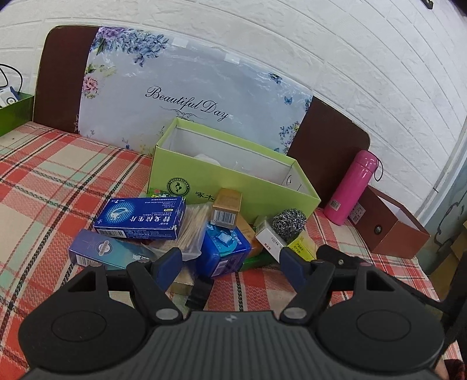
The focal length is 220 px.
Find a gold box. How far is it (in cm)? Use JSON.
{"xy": [226, 207], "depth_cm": 25.0}
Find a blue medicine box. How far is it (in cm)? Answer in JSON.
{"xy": [140, 218], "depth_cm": 23.5}
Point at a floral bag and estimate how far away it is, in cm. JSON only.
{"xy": [190, 96], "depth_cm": 39.1}
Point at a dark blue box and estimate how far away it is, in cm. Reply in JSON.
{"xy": [102, 248], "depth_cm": 20.2}
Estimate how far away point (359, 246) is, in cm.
45.3
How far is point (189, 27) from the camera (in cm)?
32.8
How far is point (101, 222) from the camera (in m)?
0.230
